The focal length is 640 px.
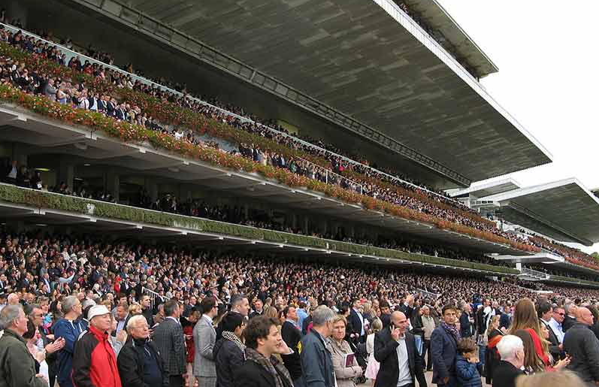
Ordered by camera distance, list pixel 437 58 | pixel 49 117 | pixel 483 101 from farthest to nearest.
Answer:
pixel 483 101, pixel 437 58, pixel 49 117

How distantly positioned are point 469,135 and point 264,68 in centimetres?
2048

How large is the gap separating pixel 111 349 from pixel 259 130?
26685 mm

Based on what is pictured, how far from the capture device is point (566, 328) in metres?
10.2

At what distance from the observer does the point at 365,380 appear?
13.3 m

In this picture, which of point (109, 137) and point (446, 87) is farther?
point (446, 87)

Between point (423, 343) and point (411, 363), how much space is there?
12.8ft

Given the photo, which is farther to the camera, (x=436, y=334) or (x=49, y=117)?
(x=49, y=117)

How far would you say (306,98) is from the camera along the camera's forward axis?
130ft

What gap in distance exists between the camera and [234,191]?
99.5 ft

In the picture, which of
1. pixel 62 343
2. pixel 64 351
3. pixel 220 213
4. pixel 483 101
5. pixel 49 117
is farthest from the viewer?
pixel 483 101

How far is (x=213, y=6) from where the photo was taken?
93.0ft

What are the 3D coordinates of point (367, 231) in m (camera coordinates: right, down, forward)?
(4.47, 2.51, 41.88)

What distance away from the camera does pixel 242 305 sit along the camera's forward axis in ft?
23.5

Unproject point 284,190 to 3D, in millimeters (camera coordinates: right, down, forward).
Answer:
(-691, -138, 29088)

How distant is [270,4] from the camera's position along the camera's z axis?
93.7 feet

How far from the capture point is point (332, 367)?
237 inches

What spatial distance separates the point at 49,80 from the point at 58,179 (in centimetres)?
551

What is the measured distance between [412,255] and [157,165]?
20.2 meters

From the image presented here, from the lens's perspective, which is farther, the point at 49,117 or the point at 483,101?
the point at 483,101

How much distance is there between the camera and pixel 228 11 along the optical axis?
1137 inches

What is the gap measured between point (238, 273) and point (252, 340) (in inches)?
761

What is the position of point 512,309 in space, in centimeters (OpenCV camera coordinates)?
(647, 352, 1962)
